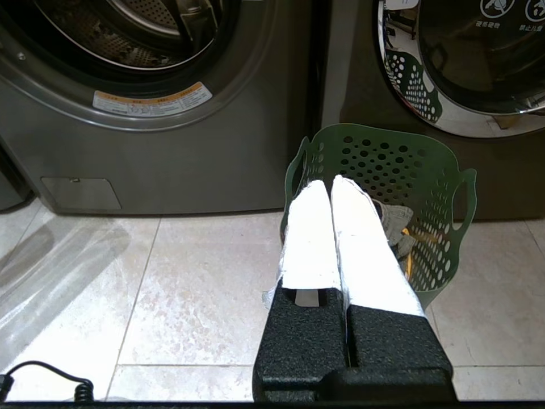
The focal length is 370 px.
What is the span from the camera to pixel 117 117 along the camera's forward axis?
31.25 inches

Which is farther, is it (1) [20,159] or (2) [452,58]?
(1) [20,159]

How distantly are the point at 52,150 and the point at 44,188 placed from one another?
137 mm

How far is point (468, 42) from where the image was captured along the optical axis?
2.108 feet

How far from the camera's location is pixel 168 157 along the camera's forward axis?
33.65 inches

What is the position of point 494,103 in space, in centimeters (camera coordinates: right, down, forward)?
(45.1, -20.5, 72.0)

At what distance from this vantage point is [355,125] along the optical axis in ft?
2.523

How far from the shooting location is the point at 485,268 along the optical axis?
90.0 centimetres

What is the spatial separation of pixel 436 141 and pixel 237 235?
52.5 centimetres

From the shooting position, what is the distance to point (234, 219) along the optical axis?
3.258 feet

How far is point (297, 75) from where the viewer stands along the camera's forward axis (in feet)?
2.407

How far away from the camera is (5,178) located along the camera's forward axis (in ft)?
3.113

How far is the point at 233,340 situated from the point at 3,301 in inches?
20.46

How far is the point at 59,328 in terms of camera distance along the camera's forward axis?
2.650 ft

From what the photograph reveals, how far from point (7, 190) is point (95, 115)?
14.94 inches

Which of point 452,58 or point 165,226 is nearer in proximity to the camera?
point 452,58

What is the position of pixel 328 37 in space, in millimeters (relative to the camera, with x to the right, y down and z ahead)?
(104, -303, 667)

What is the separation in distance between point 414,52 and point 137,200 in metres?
0.713

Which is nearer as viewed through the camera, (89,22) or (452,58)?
(452,58)

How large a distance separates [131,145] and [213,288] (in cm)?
36.4

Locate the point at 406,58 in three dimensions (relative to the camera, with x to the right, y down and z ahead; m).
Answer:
(0.243, -0.264, 0.655)
